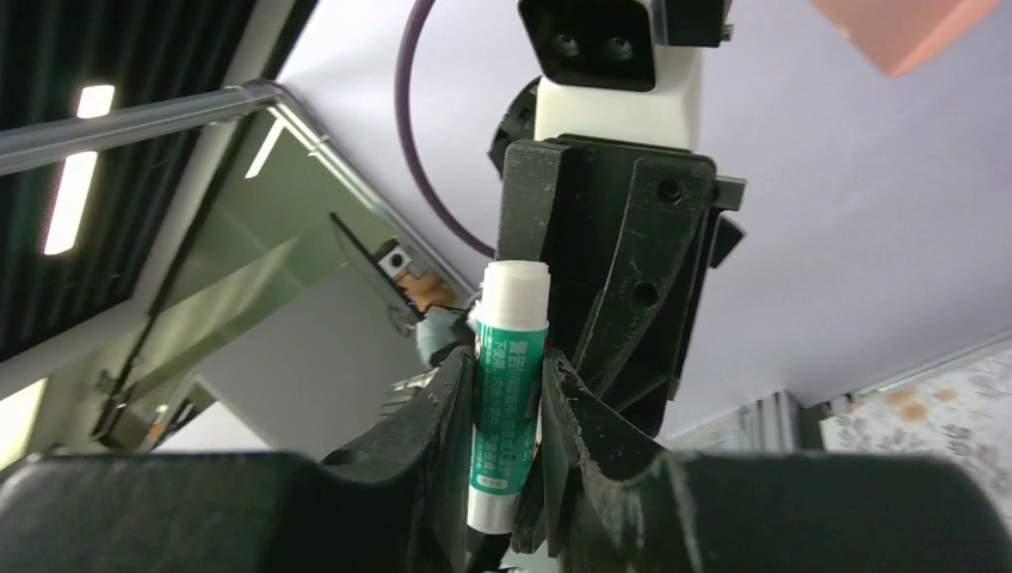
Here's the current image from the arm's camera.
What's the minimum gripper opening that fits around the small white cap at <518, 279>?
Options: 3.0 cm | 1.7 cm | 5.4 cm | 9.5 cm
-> 1.7 cm
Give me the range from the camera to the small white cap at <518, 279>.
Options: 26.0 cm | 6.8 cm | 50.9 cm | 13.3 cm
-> 13.3 cm
